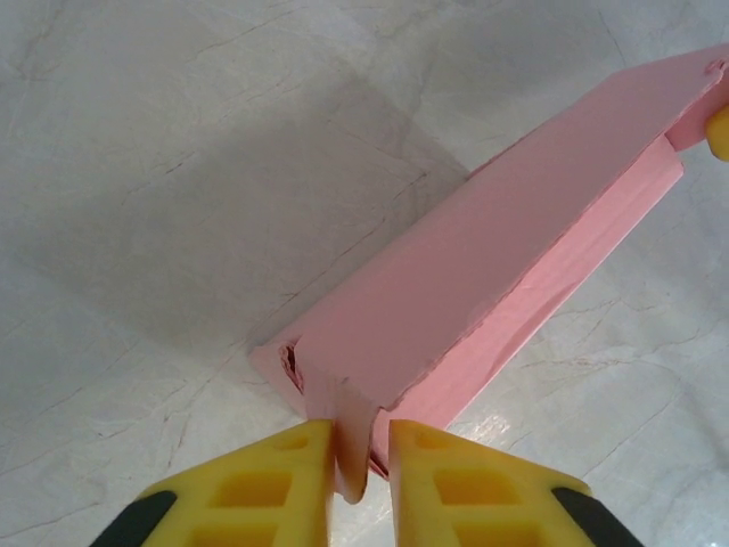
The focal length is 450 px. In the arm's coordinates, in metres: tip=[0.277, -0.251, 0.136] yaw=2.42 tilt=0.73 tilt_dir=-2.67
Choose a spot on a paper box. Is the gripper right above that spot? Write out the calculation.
Paper box: pixel (477, 285)
Spot straight below the gripper: (361, 444)
Error right in the image ≈ 0.021 m
Error up in the image ≈ 0.033 m
Image right, in the arm's axes = (cos(yaw), sin(yaw)) = (cos(2.42), sin(2.42)) = (-0.751, 0.661)
Image up, in the arm's axes = (-sin(yaw), cos(yaw)) = (-0.661, -0.751)
Move = error right * image right + error up * image up = 0.021 * (-0.751, 0.661) + 0.033 * (-0.661, -0.751) = (-0.038, -0.011) m
Goal = tip + move = (0.277, -0.251) + (-0.038, -0.011) = (0.239, -0.262) m
Length of the move = sqrt((-0.038)^2 + (-0.011)^2) = 0.040 m
Lined up (within 0.02 m)? 0.040 >= 0.02, so no
